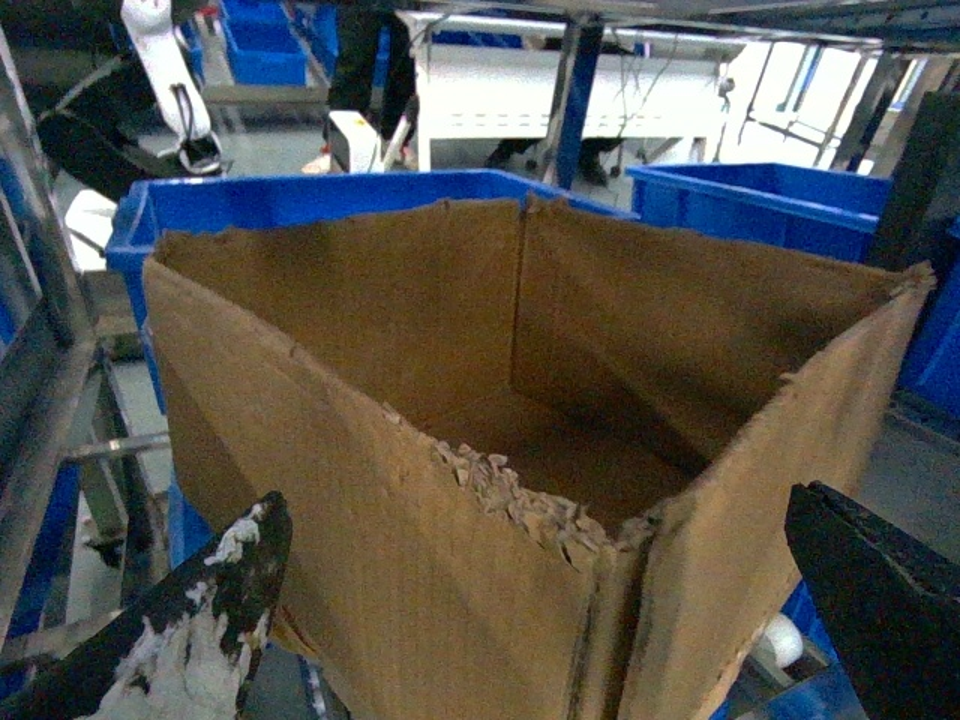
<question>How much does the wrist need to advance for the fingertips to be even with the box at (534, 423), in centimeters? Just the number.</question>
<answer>35.8</answer>
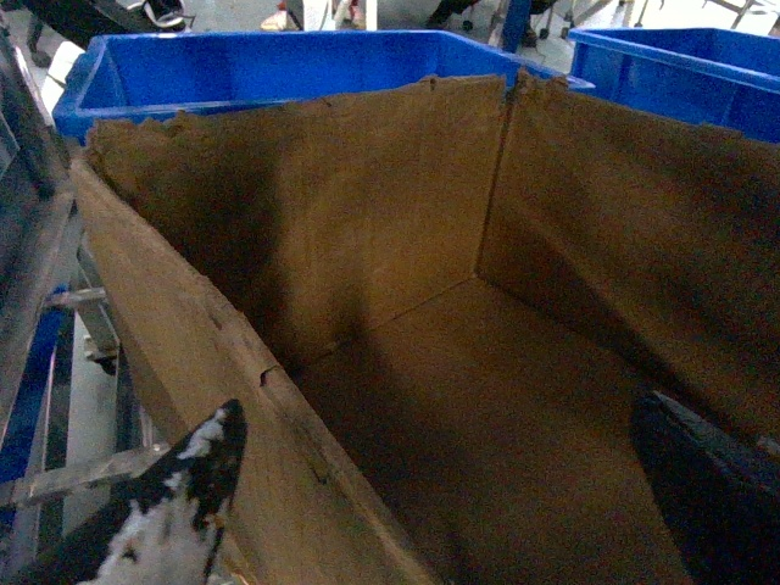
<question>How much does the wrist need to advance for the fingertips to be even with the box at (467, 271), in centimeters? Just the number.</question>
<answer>34.4</answer>
